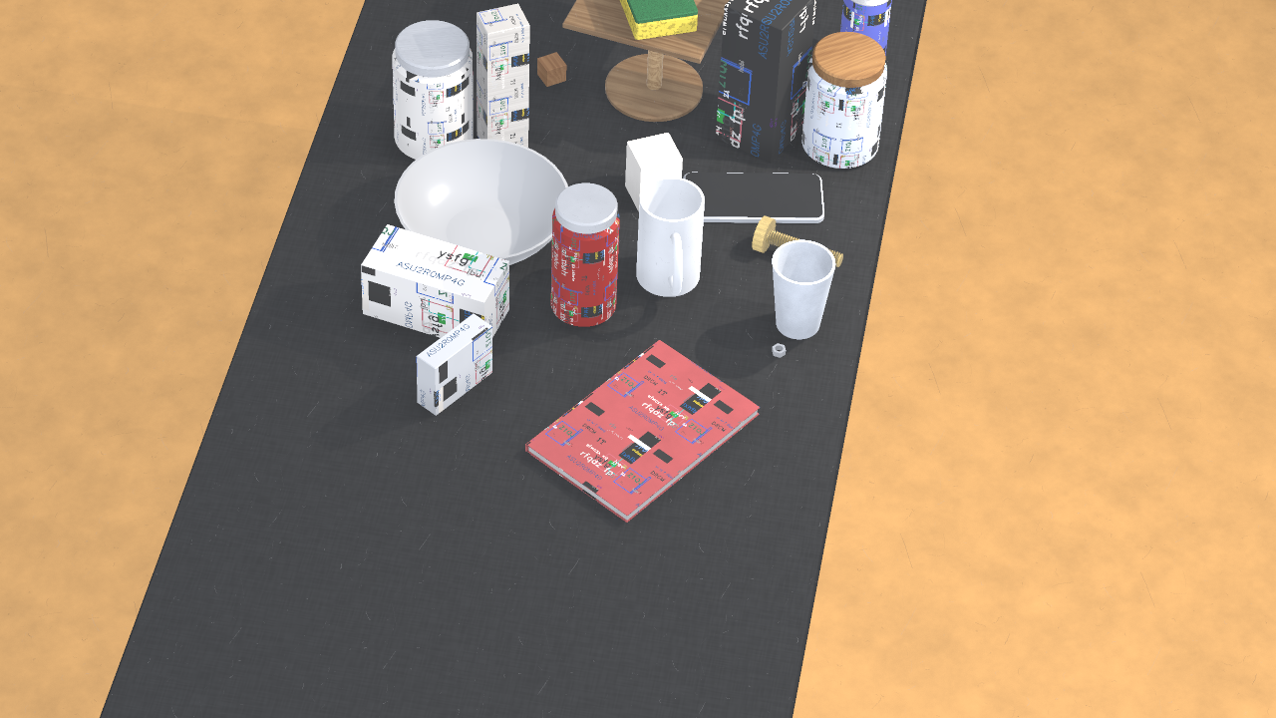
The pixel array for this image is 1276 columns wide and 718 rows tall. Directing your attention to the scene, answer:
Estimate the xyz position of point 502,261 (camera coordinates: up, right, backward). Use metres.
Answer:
(0.100, -0.140, -3.415)

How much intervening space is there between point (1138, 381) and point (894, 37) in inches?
34.74

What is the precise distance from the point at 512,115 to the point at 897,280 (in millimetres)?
1125

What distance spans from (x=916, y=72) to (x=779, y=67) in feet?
4.569

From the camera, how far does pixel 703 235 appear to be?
3556 mm

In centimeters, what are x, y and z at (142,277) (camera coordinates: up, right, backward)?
(11.2, -68.3, -455.2)

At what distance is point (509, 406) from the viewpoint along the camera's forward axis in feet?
11.073

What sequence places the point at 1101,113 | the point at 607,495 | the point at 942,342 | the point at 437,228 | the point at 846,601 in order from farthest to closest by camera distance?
the point at 1101,113 > the point at 942,342 > the point at 846,601 > the point at 437,228 > the point at 607,495

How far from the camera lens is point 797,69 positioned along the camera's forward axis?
3587mm

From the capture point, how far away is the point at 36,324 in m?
4.484

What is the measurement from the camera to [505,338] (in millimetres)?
3441

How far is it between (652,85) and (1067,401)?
3.294 feet

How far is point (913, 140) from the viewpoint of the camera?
479.6cm

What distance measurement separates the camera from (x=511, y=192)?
357.4 cm

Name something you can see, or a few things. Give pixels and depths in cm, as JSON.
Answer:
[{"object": "box", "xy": [432, 283], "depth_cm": 338.9}, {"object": "phone", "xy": [761, 196], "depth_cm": 358.9}]

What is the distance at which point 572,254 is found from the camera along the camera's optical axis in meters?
3.375

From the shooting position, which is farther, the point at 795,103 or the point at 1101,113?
the point at 1101,113

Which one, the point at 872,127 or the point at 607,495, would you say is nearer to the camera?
the point at 607,495
